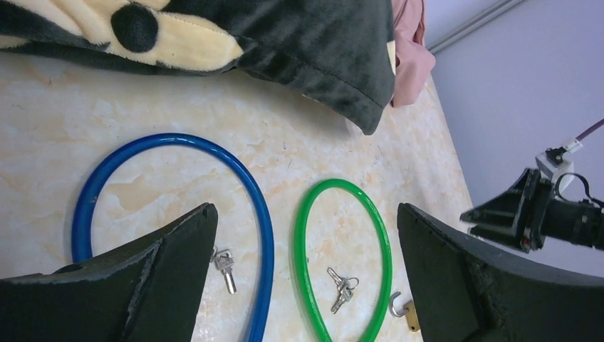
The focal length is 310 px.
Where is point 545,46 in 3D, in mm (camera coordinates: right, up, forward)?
(591, 308, 754)

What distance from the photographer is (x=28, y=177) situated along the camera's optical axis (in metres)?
0.219

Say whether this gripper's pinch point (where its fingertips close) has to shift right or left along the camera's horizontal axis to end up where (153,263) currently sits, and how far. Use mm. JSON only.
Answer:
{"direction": "left", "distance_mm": 44}

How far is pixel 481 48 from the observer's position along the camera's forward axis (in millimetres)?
864

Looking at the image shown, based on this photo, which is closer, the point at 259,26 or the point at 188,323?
the point at 188,323

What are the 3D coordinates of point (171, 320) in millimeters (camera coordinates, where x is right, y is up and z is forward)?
(-44, -48, 99)

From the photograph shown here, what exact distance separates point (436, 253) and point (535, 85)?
87.8 cm

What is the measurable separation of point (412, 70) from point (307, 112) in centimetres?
24.8

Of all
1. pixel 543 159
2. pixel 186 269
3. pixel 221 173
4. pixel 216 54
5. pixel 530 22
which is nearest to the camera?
pixel 186 269

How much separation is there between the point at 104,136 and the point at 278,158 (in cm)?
18.7

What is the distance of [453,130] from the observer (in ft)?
2.963

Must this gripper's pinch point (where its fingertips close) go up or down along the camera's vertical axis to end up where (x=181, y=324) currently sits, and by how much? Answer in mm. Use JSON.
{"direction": "down", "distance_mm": 35}

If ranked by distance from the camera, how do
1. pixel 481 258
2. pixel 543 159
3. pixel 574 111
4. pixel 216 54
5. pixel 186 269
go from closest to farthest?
pixel 481 258, pixel 186 269, pixel 216 54, pixel 543 159, pixel 574 111

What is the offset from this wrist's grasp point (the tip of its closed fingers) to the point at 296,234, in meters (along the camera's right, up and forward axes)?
(-0.012, -0.054, 0.210)

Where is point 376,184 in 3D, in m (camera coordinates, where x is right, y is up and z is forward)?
(0.116, -0.022, 0.514)

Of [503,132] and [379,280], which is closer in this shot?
[379,280]

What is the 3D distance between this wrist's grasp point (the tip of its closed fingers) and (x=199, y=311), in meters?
0.183

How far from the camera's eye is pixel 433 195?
64.4 cm

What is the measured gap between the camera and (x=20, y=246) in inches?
8.07

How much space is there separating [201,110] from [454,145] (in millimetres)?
782

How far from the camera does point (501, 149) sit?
0.808m

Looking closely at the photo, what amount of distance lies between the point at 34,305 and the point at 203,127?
29.3 centimetres

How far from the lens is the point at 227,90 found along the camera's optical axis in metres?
0.365

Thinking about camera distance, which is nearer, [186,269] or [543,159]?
[186,269]

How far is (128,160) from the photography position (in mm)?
267

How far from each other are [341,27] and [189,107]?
0.573 ft

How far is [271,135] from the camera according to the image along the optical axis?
390 millimetres
